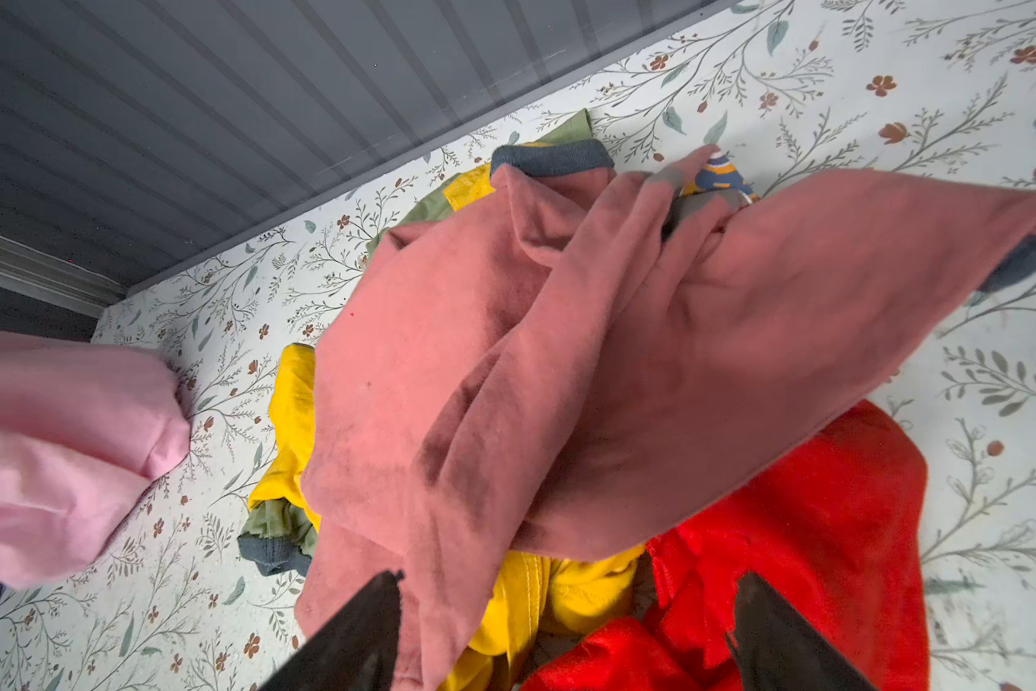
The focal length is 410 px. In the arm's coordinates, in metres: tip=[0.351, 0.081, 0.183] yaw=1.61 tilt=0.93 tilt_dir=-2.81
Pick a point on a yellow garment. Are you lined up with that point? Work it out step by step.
Yellow garment: pixel (292, 405)
Spot straight below the gripper: (661, 570)
Offset right in the picture: about -0.283 m
Offset up in the picture: about 0.111 m
Picture right, in the arm's axes = (cos(yaw), sin(yaw)) = (cos(1.61), sin(1.61)) = (-0.039, 0.999)
Picture up, in the arm's axes = (-sin(yaw), cos(yaw)) = (-0.999, -0.039)
Move = offset right * picture right + offset up * picture up = -0.283 * (-0.039, 0.999) + 0.111 * (-0.999, -0.039) = (-0.100, -0.287) m
Target = tip + move = (0.351, 0.081) + (-0.100, -0.287) = (0.251, -0.206) m
Distance to move = sqrt((-0.100)^2 + (-0.287)^2) = 0.304 m
Lined up (within 0.02 m)? 0.304 >= 0.02, so no
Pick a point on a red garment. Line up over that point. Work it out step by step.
Red garment: pixel (819, 525)
Spot straight below the gripper: (661, 570)
Offset right in the picture: about 0.070 m
Offset up in the picture: about 0.016 m
Picture right, in the arm's axes = (cos(yaw), sin(yaw)) = (cos(1.61), sin(1.61)) = (-0.039, 0.999)
Picture up, in the arm's axes = (-sin(yaw), cos(yaw)) = (-0.999, -0.039)
Move = offset right * picture right + offset up * picture up = 0.070 * (-0.039, 0.999) + 0.016 * (-0.999, -0.039) = (-0.019, 0.069) m
Target = tip + move = (0.351, 0.081) + (-0.019, 0.069) = (0.332, 0.150) m
Distance to move = sqrt((-0.019)^2 + 0.069^2) = 0.072 m
Already lined up (within 0.02 m)? 0.072 >= 0.02, so no
